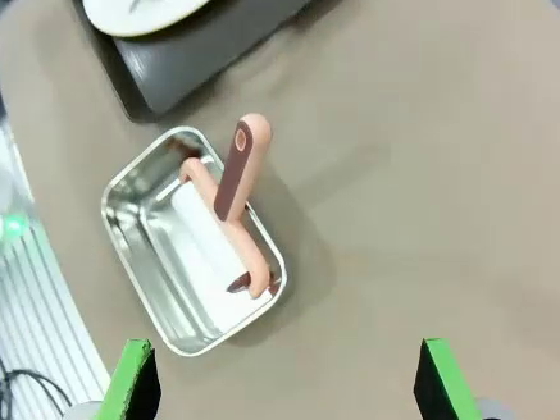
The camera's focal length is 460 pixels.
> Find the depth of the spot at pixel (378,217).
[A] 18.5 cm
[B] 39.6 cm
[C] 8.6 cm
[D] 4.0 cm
B
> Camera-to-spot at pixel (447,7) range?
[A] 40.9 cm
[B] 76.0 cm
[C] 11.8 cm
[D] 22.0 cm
A
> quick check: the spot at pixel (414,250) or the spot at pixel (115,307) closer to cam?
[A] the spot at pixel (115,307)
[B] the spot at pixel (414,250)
B
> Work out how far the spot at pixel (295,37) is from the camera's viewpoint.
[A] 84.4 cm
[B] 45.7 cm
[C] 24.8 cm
B
